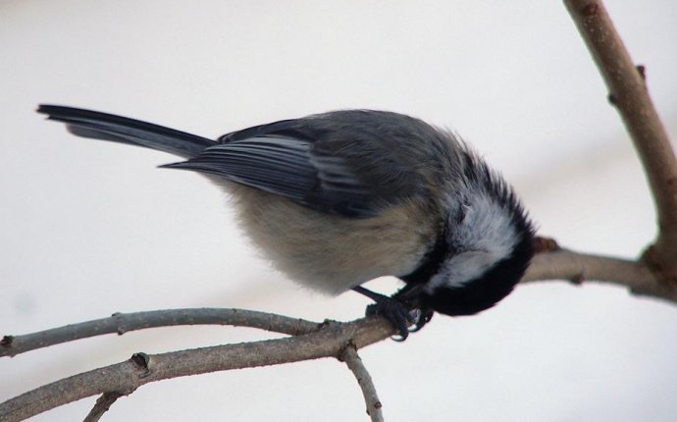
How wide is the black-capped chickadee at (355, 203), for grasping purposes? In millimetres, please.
Best guess: 45 mm.
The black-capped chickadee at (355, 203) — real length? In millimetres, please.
Roughly 122 mm.
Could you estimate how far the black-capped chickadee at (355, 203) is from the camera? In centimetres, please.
About 28.6 cm.
